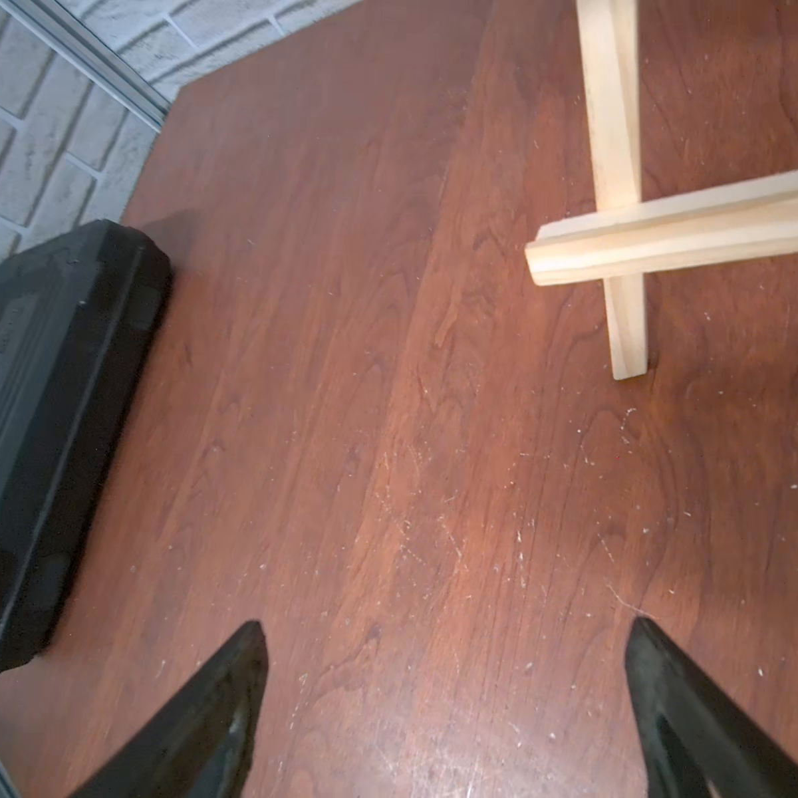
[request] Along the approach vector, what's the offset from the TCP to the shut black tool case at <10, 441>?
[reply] 24.0 centimeters
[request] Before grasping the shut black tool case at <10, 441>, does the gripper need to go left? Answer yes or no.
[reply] yes
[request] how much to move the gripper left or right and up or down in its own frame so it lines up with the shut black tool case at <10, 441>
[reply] left by 35.7 centimeters and down by 10.6 centimeters
